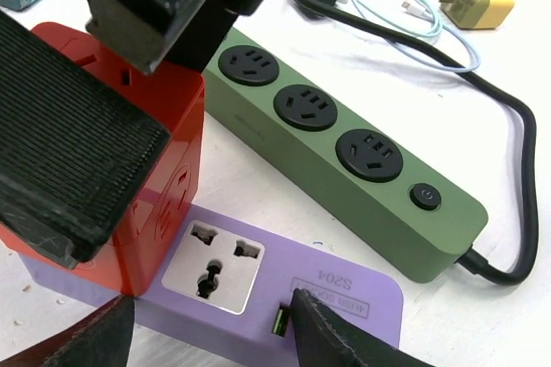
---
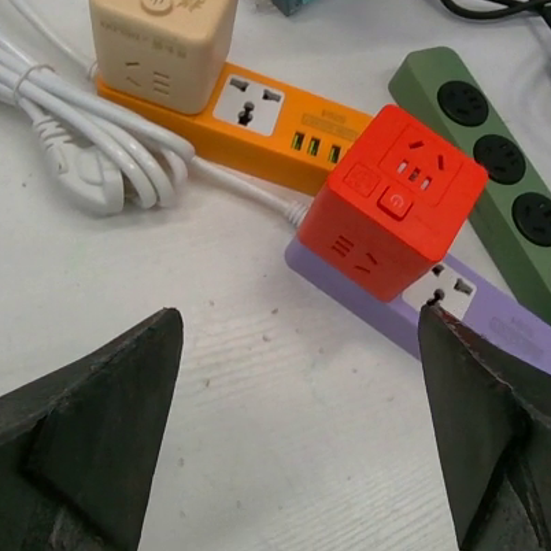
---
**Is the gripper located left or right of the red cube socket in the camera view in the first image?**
right

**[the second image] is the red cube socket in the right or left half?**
right

